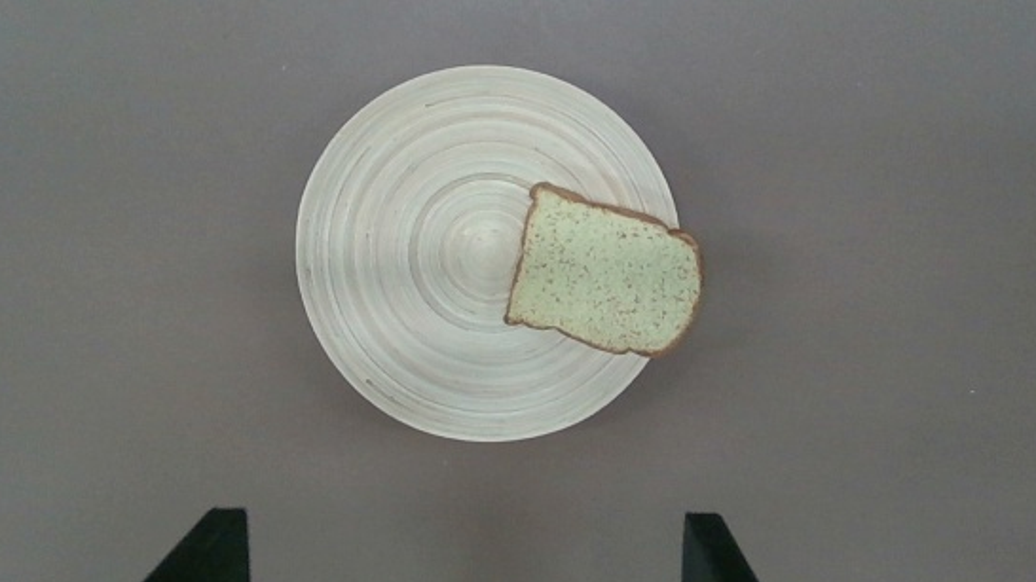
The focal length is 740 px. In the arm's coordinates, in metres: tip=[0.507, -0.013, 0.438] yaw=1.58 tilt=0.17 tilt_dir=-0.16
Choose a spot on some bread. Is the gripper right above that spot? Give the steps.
Bread: at (610, 277)
Spot straight below the gripper: (518, 191)
Gap right in the image: about 0.069 m
Gap up in the image: about -0.062 m
Image right, in the arm's axes = (cos(yaw), sin(yaw)) = (cos(1.58), sin(1.58)) = (-0.009, 1.000)
Image up, in the arm's axes = (-sin(yaw), cos(yaw)) = (-1.000, -0.009)
Move = gap right * image right + gap up * image up = 0.069 * (-0.009, 1.000) + (-0.062) * (-1.000, -0.009) = (0.061, 0.070) m
New position = tip + move = (0.507, -0.013) + (0.061, 0.070) = (0.568, 0.057) m
Length of the move = sqrt(0.061^2 + 0.070^2) = 0.093 m
Lined up (within 0.02 m)? 0.093 >= 0.02, so no
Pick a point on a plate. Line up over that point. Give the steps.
Plate: at (416, 201)
Spot straight below the gripper: (518, 191)
Gap right in the image: about -0.080 m
Gap up in the image: about -0.007 m
Image right, in the arm's axes = (cos(yaw), sin(yaw)) = (cos(1.58), sin(1.58)) = (-0.009, 1.000)
Image up, in the arm's axes = (-sin(yaw), cos(yaw)) = (-1.000, -0.009)
Move = gap right * image right + gap up * image up = -0.080 * (-0.009, 1.000) + (-0.007) * (-1.000, -0.009) = (0.008, -0.080) m
New position = tip + move = (0.507, -0.013) + (0.008, -0.080) = (0.515, -0.093) m
Length of the move = sqrt(0.008^2 + (-0.080)^2) = 0.080 m
Lined up before the move (within 0.02 m)? 0.080 >= 0.02, so no
